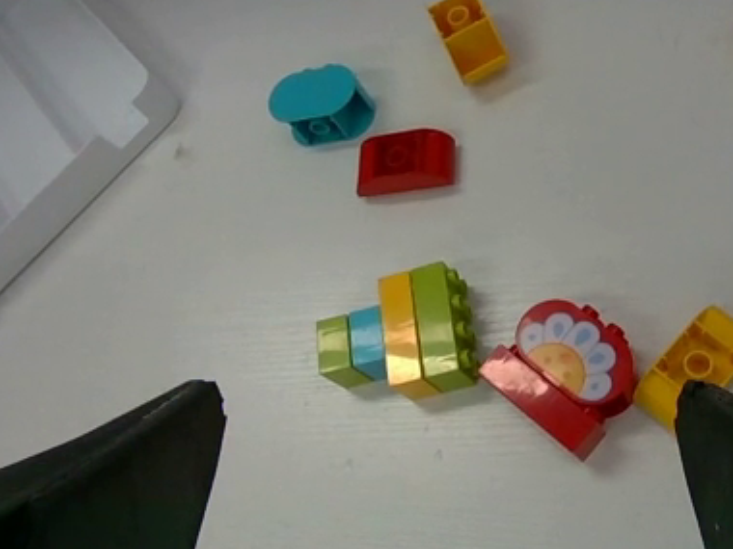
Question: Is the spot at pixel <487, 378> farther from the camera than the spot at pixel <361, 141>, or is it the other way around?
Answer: Of the pair the spot at pixel <487, 378> and the spot at pixel <361, 141>, the one farther out is the spot at pixel <361, 141>.

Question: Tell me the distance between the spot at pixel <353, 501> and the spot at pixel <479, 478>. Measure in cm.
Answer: In the real scene, the spot at pixel <353, 501> and the spot at pixel <479, 478> are separated by 7.2 cm, point to point.

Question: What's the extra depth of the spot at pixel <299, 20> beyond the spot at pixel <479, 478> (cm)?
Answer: From the viewpoint, the spot at pixel <299, 20> is farther than the spot at pixel <479, 478> by approximately 18.3 cm.

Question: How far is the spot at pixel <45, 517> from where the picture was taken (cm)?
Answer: Measured from the camera, the spot at pixel <45, 517> is 9.1 cm away.

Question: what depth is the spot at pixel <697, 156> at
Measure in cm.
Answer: The spot at pixel <697, 156> is at a depth of 40.1 cm.

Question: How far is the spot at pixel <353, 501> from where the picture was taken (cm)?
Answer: In this image, the depth of the spot at pixel <353, 501> is roughly 41.2 cm.

